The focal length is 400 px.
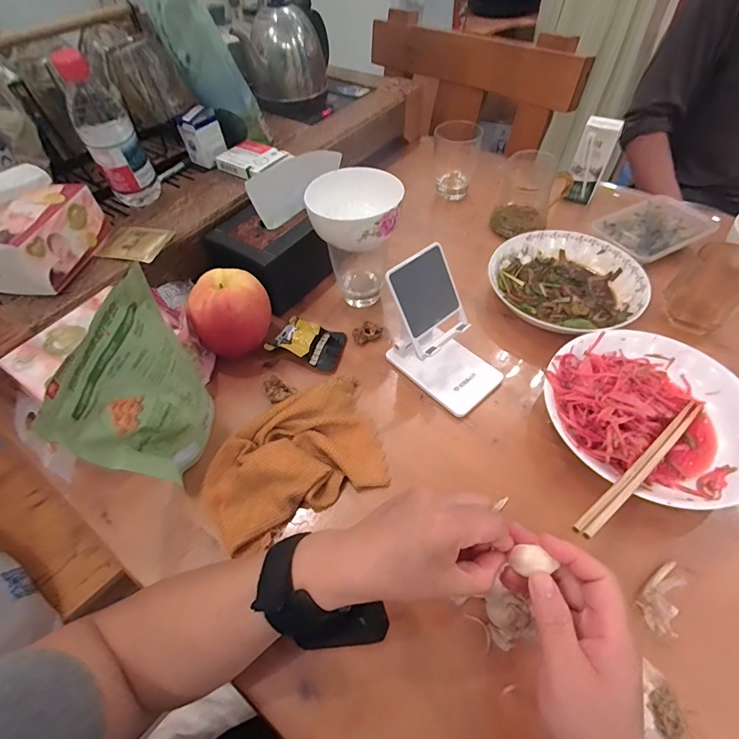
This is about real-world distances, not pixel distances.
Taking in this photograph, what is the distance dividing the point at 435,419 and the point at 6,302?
19.10 inches

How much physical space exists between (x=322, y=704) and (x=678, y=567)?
318 mm

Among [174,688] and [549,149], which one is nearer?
[174,688]

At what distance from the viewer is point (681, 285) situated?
50.3 cm

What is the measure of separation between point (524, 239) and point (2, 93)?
2.201 feet

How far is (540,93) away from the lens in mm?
715

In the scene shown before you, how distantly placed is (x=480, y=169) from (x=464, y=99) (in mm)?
296

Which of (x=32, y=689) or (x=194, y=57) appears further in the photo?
(x=194, y=57)

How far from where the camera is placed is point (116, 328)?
13.03 inches

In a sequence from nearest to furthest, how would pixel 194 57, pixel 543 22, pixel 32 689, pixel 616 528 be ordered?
pixel 32 689 → pixel 616 528 → pixel 194 57 → pixel 543 22

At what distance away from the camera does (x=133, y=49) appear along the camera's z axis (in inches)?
20.84

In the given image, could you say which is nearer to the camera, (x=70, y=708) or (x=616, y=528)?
(x=70, y=708)

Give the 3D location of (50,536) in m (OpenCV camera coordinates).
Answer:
(-0.534, 0.280, 0.678)

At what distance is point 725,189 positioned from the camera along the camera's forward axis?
2.907 feet

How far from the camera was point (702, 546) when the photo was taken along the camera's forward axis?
1.188 feet

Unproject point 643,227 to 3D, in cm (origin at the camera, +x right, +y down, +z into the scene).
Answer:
(39.6, -20.6, 58.6)

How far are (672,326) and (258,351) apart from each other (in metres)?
0.527

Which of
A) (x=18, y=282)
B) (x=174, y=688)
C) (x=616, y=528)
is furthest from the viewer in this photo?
(x=18, y=282)

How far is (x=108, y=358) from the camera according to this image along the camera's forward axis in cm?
32.4

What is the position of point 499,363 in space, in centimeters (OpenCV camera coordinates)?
(16.0, -0.7, 49.9)

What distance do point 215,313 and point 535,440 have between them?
0.370 metres

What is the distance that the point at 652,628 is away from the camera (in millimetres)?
326

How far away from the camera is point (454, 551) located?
9.93 inches
